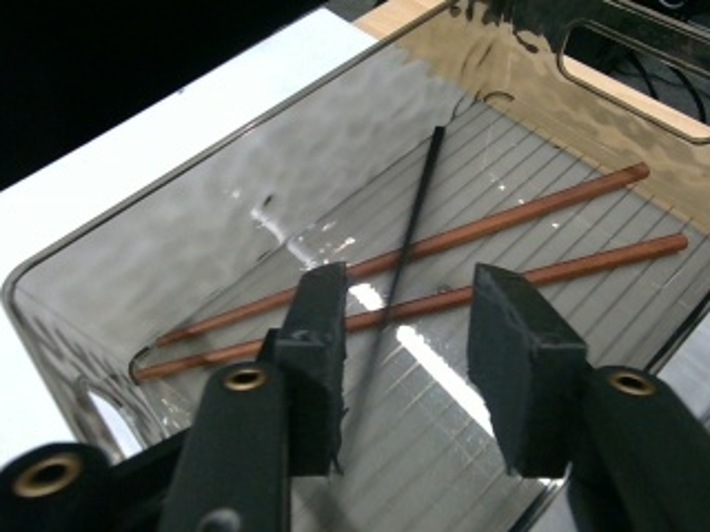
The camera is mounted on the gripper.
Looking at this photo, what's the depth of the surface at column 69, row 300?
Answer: 0.175 m.
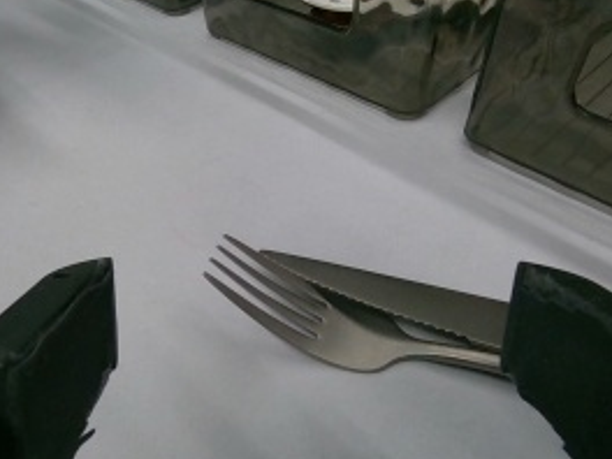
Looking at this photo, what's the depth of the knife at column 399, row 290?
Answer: 0.161 m.
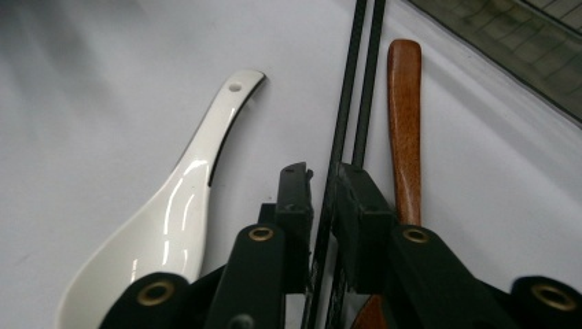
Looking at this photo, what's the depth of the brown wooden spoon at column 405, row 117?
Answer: 0.134 m.
